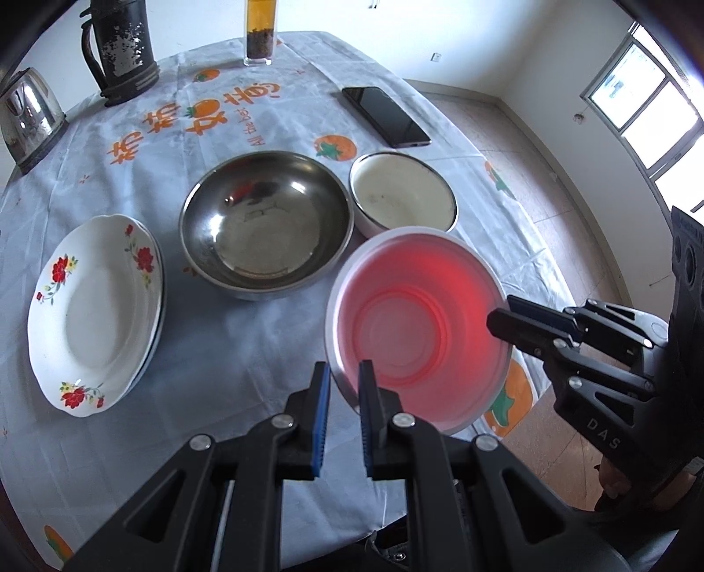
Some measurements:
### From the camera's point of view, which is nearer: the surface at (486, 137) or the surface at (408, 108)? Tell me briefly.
The surface at (408, 108), it seems.

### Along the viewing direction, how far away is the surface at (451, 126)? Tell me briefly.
I'd say 14.4in.

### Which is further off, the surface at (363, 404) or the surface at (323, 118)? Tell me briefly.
Looks like the surface at (323, 118).

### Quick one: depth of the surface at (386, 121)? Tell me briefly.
Close to 12.7in.

